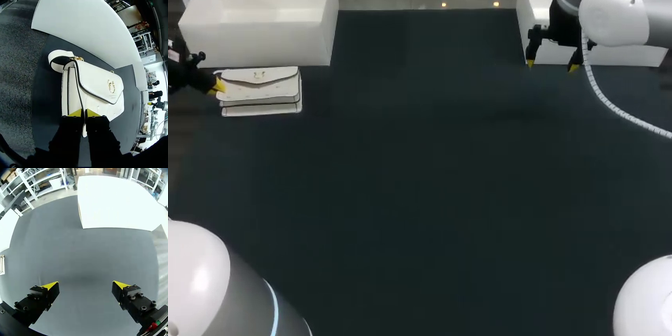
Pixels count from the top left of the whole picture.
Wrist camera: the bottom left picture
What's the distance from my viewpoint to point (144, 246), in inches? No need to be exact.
About 10 in.
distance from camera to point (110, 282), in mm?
That's 227 mm.
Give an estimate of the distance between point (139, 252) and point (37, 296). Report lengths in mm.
Roughly 339 mm.
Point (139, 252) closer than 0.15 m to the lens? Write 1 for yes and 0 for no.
0
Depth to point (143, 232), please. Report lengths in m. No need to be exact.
About 0.27 m from the camera.
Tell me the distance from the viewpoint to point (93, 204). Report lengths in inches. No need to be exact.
It's roughly 7 in from the lens.
